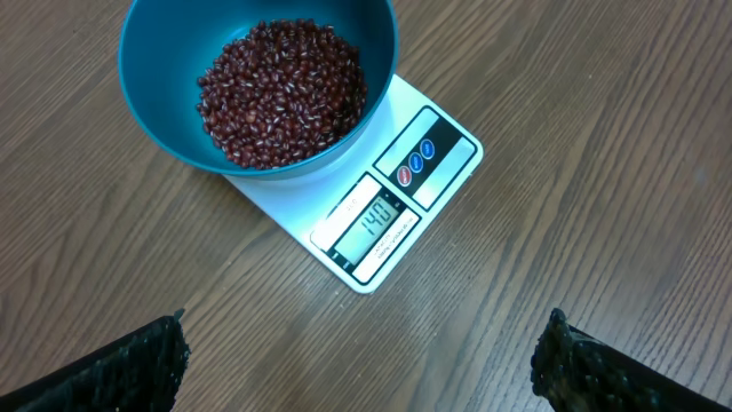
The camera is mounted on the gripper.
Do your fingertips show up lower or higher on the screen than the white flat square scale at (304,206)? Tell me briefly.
In the image, the fingertips appear lower than the white flat square scale at (304,206).

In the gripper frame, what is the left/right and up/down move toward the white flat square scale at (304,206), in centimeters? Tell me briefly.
Go 4.7 cm to the left and 5.1 cm down.

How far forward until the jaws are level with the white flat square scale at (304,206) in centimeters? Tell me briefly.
Approximately 18.0 cm.

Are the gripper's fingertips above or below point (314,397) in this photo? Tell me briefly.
The gripper's fingertips appear above point (314,397) in the photo.

